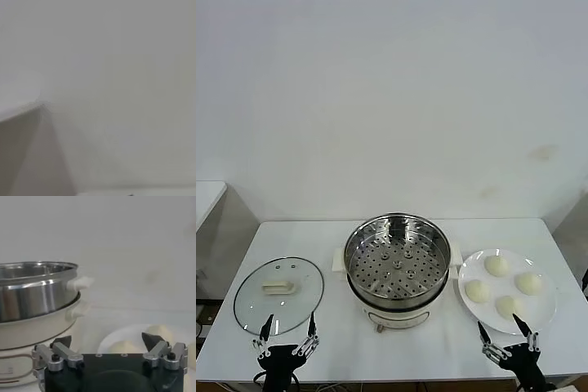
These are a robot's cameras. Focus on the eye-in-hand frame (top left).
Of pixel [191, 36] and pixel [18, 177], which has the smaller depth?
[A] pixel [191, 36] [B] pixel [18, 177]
A

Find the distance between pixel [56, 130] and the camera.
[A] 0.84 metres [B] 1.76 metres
A

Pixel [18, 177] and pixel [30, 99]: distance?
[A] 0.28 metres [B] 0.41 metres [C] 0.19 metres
C

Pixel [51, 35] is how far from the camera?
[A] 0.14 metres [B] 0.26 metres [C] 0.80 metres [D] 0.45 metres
C

